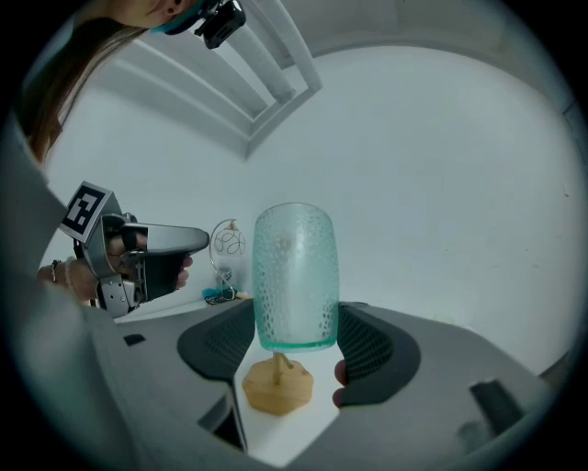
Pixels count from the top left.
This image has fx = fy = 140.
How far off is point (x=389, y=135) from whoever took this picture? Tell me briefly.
Around 45.8 centimetres.

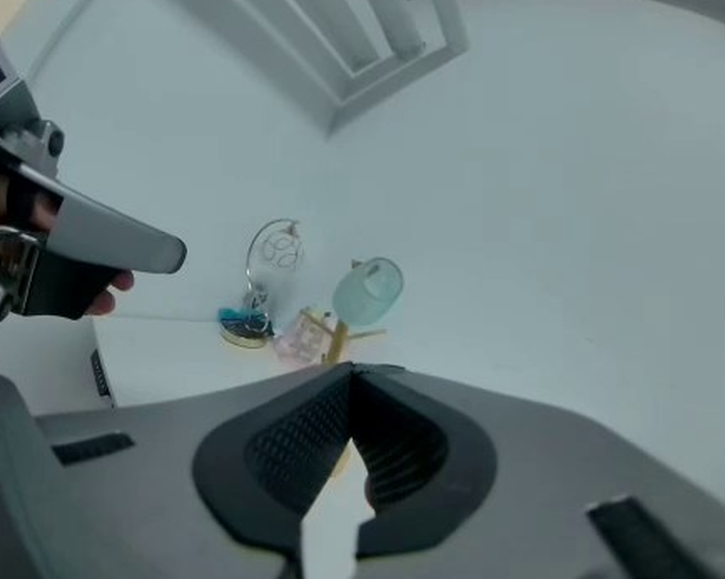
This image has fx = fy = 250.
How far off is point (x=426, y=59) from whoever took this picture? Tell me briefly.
Around 73.0 centimetres.

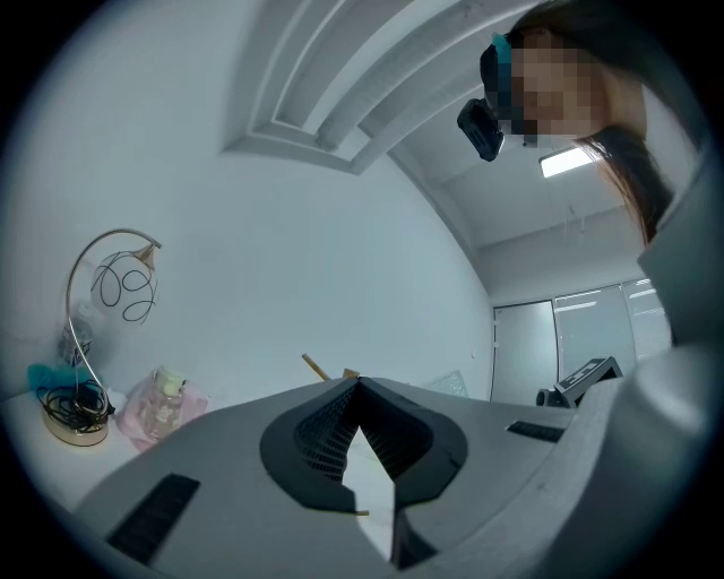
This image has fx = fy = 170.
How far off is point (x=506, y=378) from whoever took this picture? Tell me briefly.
Around 175.5 centimetres.

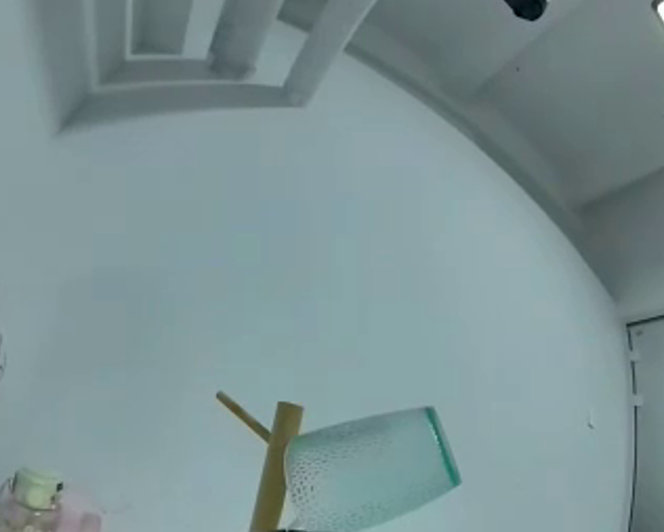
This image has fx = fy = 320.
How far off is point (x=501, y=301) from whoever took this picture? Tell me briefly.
Around 110.7 centimetres.

